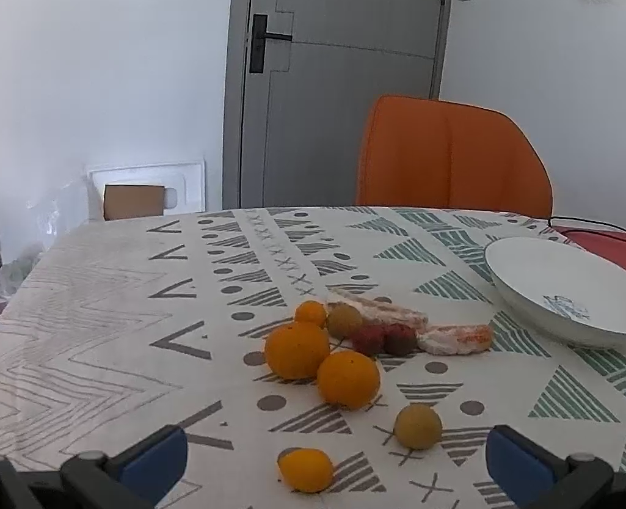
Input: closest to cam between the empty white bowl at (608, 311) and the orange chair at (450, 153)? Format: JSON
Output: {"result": "empty white bowl"}
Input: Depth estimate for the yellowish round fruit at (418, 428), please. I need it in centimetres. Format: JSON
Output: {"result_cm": 23.8}
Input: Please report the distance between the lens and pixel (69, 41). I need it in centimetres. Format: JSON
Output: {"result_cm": 139.7}
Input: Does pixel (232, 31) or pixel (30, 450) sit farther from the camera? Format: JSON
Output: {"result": "pixel (232, 31)"}
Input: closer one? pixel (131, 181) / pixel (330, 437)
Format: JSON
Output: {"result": "pixel (330, 437)"}
